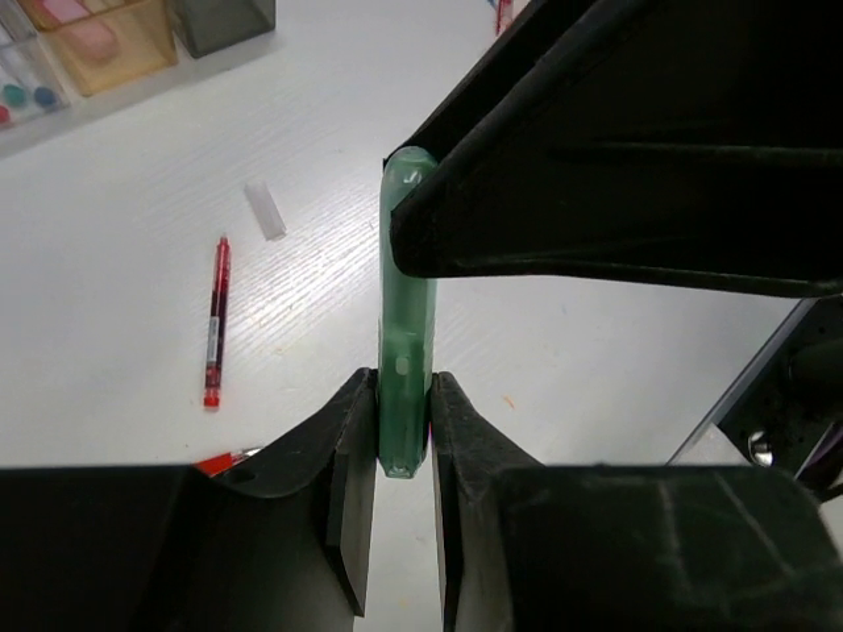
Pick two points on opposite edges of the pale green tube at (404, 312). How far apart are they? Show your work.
Physical size ≈ 1.2 cm
Endpoints: (383, 312), (434, 312)
Size in the image = 434 − 383 = 51 px
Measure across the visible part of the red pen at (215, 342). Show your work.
Physical size ≈ 11.5 cm
Endpoints: (210, 407), (224, 238)
Size in the image = √((224 − 210)² + (407 − 238)²) = 170 px
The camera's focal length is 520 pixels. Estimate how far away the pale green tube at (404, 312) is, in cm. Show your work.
Distance = focal length × physical size / size in the image = 520 × 1.2 / 51 = 12.2 cm
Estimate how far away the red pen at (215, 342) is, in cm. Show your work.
Distance = focal length × physical size / size in the image = 520 × 11.5 / 170 = 35.2 cm
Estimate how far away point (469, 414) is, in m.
0.105
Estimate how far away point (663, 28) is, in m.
0.071
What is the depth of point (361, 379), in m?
0.130
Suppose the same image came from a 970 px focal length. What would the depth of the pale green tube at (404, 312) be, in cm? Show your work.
Distance = focal length × physical size / size in the image = 970 × 1.2 / 51 = 22.8 cm
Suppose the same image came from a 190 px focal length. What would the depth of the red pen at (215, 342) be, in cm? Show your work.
Distance = focal length × physical size / size in the image = 190 × 11.5 / 170 = 12.9 cm
